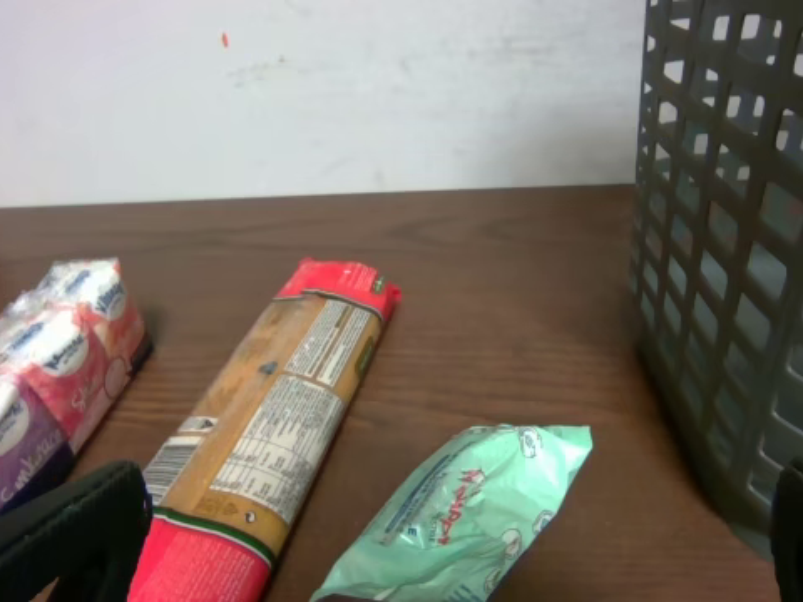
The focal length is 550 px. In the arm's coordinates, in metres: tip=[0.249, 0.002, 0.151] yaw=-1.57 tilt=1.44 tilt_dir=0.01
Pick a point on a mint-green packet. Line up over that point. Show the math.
Mint-green packet: at (469, 509)
Going straight down, the gripper lands: below the picture
Offset right in the picture ~ 0.020 m
Offset up in the picture ~ 0.078 m
Picture right, in the arm's axes = (cos(yaw), sin(yaw)) = (cos(-1.57), sin(-1.57)) = (0.001, -1.000)
Picture up, in the arm's axes = (-sin(yaw), cos(yaw)) = (1.000, 0.001)
Move = offset right * picture right + offset up * picture up = 0.020 * (0.001, -1.000) + 0.078 * (1.000, 0.001) = (0.078, -0.020) m
Goal = tip + move = (0.249, 0.002) + (0.078, -0.020) = (0.327, -0.018) m
Distance to move = sqrt(0.078**2 + (-0.020)**2) = 0.081 m
Lined up before moving (within 0.02 m)? 0.081 >= 0.02, so no
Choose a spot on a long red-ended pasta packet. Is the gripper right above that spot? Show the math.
Long red-ended pasta packet: at (235, 465)
Going straight down, the gripper lands: below the picture
Offset right in the picture ~ -0.093 m
Offset up in the picture ~ 0.117 m
Picture right, in the arm's axes = (cos(yaw), sin(yaw)) = (cos(-1.57), sin(-1.57)) = (0.001, -1.000)
Picture up, in the arm's axes = (-sin(yaw), cos(yaw)) = (1.000, 0.001)
Move = offset right * picture right + offset up * picture up = -0.093 * (0.001, -1.000) + 0.117 * (1.000, 0.001) = (0.117, 0.093) m
Goal = tip + move = (0.249, 0.002) + (0.117, 0.093) = (0.366, 0.095) m
Distance to move = sqrt(0.117**2 + 0.093**2) = 0.149 m
Lined up (within 0.02 m)? 0.149 >= 0.02, so no
